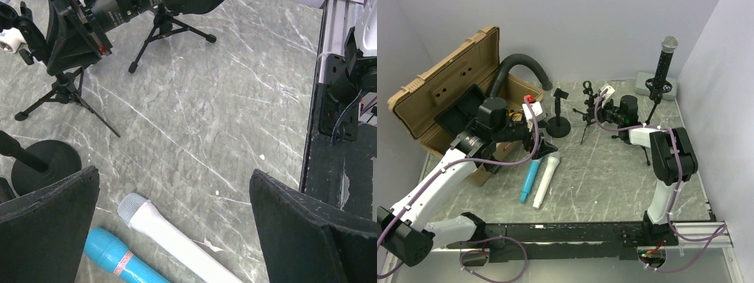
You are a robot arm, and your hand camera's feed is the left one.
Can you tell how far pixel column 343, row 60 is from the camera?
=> 21.5 in
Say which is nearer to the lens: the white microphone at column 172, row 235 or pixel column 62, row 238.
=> pixel column 62, row 238
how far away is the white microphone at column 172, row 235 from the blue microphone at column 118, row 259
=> 3.1 in
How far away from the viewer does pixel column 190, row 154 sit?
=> 17.9 in
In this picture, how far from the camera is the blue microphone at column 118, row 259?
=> 13.6 in
